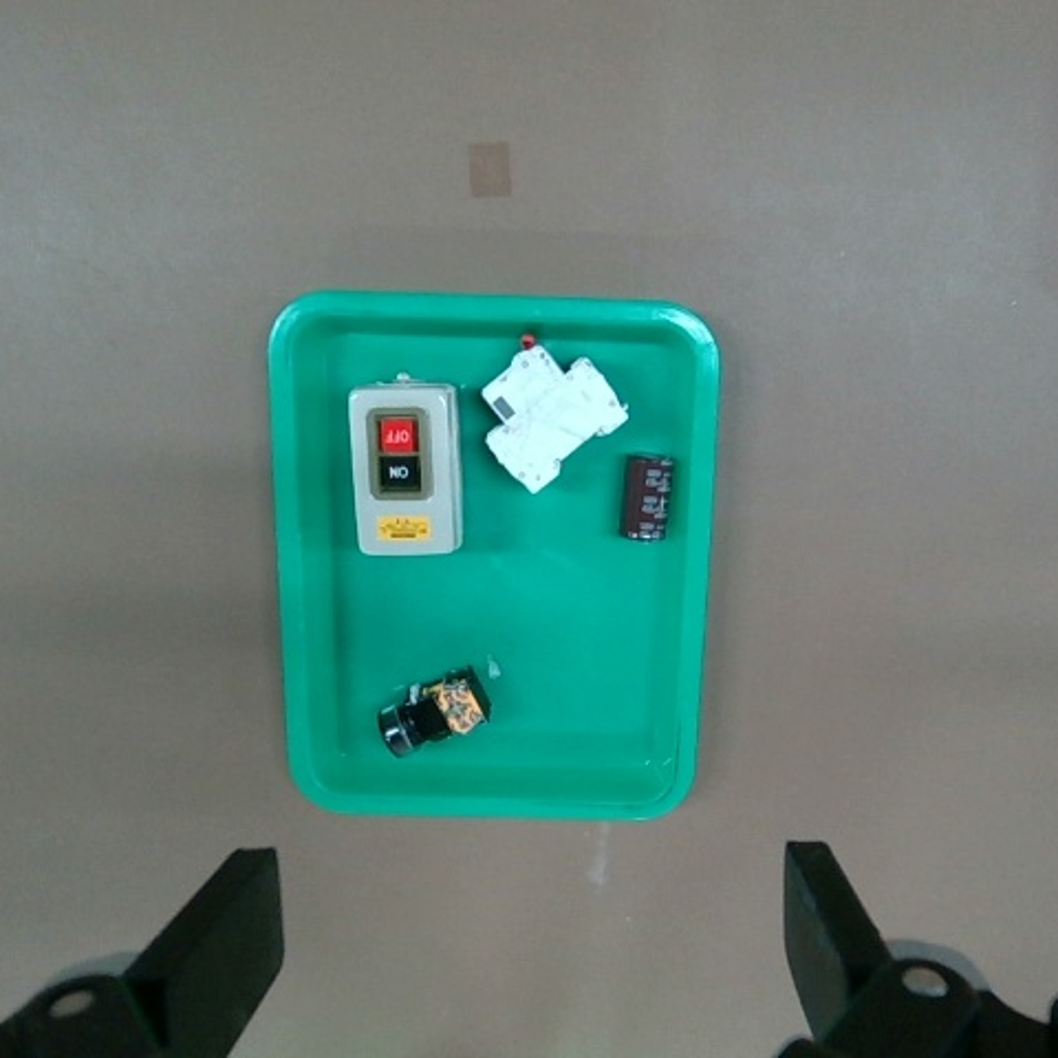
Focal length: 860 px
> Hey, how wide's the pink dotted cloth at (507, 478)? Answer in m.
No pink dotted cloth in this image
